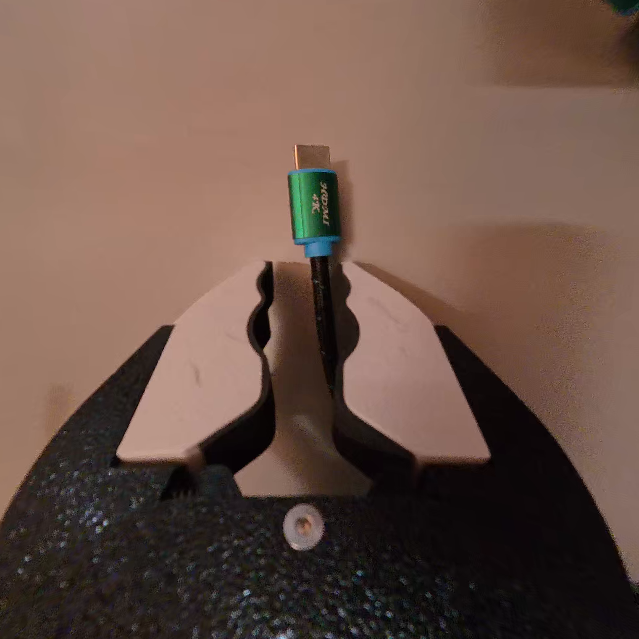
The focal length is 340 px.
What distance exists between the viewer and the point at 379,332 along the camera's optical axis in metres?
0.092

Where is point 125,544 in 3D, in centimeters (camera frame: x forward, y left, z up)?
(4.9, 2.7, -3.1)

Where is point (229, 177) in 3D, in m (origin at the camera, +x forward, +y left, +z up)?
(0.151, 0.043, 0.067)

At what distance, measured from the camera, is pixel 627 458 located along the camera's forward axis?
0.434ft

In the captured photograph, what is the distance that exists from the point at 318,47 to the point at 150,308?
0.468 ft

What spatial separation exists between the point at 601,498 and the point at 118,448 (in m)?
0.163

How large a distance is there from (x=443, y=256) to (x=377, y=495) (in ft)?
0.343

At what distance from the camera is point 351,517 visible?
53 millimetres

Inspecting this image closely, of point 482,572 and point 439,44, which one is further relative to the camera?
point 439,44

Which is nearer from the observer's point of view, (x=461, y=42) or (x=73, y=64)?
(x=461, y=42)

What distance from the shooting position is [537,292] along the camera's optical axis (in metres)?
0.133

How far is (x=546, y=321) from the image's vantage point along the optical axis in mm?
133

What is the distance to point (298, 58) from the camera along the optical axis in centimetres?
14.1

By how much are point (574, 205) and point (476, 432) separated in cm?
10.9

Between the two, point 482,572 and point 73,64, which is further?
point 73,64

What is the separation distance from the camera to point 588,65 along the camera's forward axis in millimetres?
123

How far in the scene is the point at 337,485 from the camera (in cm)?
15.3

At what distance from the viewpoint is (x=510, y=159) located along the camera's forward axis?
130 mm

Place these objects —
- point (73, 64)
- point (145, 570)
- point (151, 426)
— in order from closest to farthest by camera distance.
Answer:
1. point (145, 570)
2. point (151, 426)
3. point (73, 64)

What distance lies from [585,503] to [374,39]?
0.549ft

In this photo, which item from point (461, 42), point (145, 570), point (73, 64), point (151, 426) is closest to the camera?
point (145, 570)

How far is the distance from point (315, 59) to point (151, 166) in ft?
0.300

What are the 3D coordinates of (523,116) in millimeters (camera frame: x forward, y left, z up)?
(128, -78, 79)
